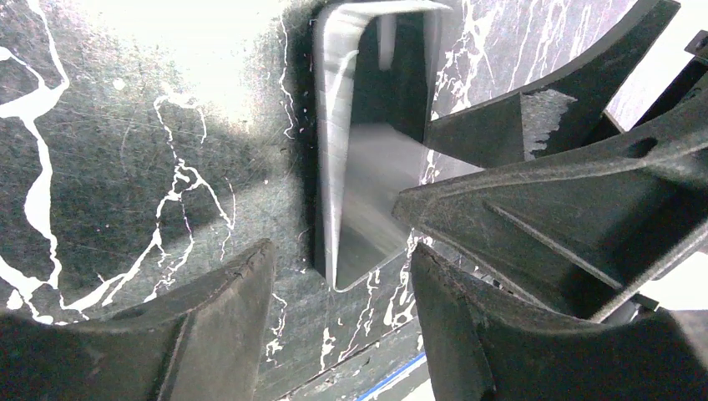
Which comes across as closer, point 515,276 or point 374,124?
point 515,276

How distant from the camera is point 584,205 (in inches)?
4.66

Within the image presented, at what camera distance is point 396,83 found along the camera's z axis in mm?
184

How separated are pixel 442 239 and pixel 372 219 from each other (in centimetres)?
7.7

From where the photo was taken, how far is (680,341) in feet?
0.11

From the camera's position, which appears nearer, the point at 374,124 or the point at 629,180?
the point at 629,180

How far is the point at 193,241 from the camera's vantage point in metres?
0.16

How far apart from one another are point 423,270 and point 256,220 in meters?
0.09

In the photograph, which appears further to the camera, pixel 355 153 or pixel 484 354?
pixel 355 153

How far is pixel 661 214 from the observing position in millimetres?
110

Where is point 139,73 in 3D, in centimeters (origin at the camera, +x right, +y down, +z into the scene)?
(-7.0, -4.4, 12.0)

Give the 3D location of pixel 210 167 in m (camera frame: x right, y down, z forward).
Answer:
(-0.056, -0.015, 0.149)

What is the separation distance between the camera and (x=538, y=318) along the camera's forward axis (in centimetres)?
7.1

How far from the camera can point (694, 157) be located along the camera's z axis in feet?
0.31

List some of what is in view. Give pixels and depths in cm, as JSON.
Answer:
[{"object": "phone", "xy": [367, 167], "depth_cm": 19.5}]

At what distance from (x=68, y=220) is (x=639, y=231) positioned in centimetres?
19.2

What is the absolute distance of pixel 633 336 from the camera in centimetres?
3.8
